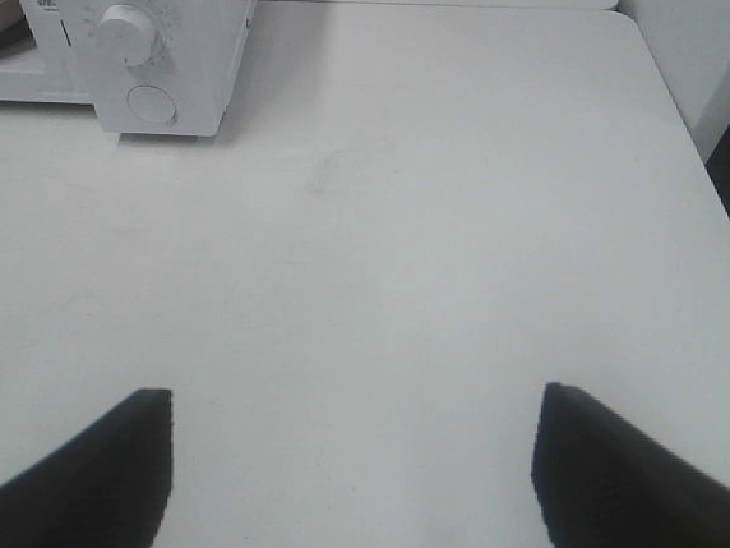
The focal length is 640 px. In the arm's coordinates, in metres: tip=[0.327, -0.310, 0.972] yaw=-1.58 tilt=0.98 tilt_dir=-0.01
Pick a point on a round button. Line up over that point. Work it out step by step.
Round button: at (152, 105)
Going straight down, the gripper lands: below the image
Error right in the image ≈ -0.145 m
Error up in the image ≈ 0.342 m
Image right, in the arm's axes = (cos(yaw), sin(yaw)) = (cos(-1.58), sin(-1.58)) = (-0.009, -1.000)
Image up, in the arm's axes = (-sin(yaw), cos(yaw)) = (1.000, -0.009)
Move = error right · image right + error up · image up = -0.145 · (-0.009, -1.000) + 0.342 · (1.000, -0.009) = (0.343, 0.142) m
New position = tip + move = (0.327, -0.310) + (0.343, 0.142) = (0.670, -0.168) m
Distance to move = √(0.343² + 0.142²) = 0.371 m
Already lined up (within 0.02 m)? 0.371 ≥ 0.02, so no
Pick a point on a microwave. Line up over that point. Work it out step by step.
Microwave: at (148, 54)
Going straight down, the gripper lands: below the image
Error right in the image ≈ -0.134 m
Error up in the image ≈ 0.330 m
Image right, in the arm's axes = (cos(yaw), sin(yaw)) = (cos(-1.58), sin(-1.58)) = (-0.009, -1.000)
Image up, in the arm's axes = (-sin(yaw), cos(yaw)) = (1.000, -0.009)
Move = error right · image right + error up · image up = -0.134 · (-0.009, -1.000) + 0.330 · (1.000, -0.009) = (0.331, 0.131) m
New position = tip + move = (0.327, -0.310) + (0.331, 0.131) = (0.658, -0.179) m
Distance to move = √(0.331² + 0.131²) = 0.356 m
Already lined up (within 0.02 m)? 0.356 ≥ 0.02, so no
